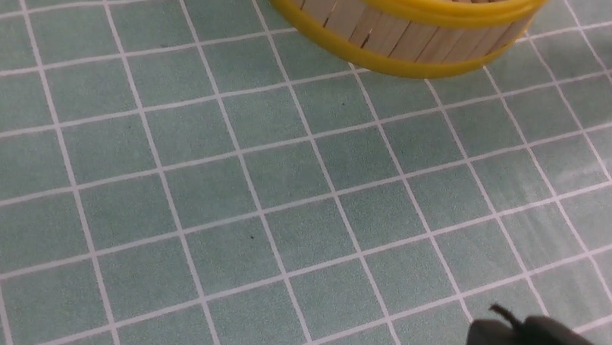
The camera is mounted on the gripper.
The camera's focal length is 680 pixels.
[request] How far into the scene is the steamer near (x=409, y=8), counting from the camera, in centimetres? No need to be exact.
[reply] 41 centimetres
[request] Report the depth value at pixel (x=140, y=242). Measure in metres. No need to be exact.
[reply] 0.36 metres
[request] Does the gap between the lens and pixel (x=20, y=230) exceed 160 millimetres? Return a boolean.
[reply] True
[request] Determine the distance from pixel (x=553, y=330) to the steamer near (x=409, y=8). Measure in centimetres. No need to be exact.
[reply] 33 centimetres
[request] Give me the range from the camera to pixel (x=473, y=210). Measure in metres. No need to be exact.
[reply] 0.44 metres
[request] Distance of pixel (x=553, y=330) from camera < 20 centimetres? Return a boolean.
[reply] True
